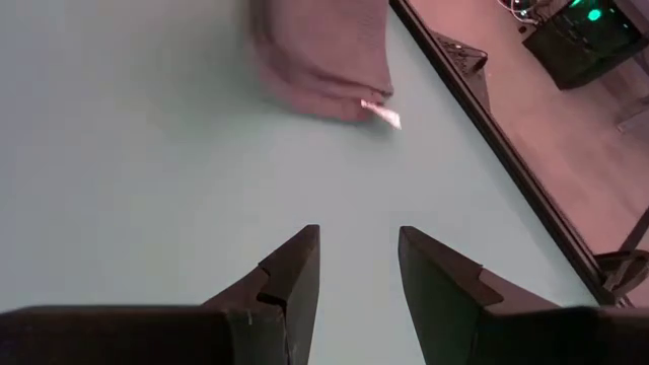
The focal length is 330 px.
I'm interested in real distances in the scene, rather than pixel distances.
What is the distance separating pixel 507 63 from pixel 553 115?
0.42m

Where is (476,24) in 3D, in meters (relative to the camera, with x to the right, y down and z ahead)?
(0.964, -1.031, 2.090)

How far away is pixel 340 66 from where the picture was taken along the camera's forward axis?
377 millimetres

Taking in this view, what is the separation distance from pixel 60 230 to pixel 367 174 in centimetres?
27.2

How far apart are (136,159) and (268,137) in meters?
0.12

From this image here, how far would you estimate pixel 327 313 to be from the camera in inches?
10.89

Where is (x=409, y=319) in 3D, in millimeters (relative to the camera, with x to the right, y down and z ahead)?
(75, 126, 298)

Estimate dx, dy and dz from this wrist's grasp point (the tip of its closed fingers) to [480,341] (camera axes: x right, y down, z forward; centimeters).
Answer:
(1.7, 1.0, -5.1)

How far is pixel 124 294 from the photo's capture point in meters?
0.23

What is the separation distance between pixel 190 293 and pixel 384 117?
0.907 feet

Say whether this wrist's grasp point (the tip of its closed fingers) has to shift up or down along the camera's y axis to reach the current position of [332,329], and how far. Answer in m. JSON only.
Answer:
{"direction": "down", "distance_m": 0.105}

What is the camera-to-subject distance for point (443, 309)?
7.2 cm

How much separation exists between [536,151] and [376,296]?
6.001 ft

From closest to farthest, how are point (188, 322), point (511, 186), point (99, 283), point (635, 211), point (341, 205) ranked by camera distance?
point (188, 322), point (99, 283), point (341, 205), point (511, 186), point (635, 211)

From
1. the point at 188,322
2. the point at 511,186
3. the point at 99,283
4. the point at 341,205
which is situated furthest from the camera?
the point at 511,186

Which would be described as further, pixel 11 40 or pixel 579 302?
pixel 579 302

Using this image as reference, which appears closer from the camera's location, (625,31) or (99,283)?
(99,283)

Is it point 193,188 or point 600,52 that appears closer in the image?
point 193,188

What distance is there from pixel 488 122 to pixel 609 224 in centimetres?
177.5

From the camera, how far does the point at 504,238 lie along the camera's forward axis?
1.253 ft

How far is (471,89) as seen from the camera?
0.46m

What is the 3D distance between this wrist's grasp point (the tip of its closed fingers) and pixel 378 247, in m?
0.22

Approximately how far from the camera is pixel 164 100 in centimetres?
31.2

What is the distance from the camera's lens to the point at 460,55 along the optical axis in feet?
2.83

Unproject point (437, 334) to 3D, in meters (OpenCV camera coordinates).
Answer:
(0.026, 0.035, 0.075)

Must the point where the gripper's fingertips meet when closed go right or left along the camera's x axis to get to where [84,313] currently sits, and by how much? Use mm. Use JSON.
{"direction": "left", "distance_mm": 36}

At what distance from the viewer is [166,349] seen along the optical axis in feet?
0.11
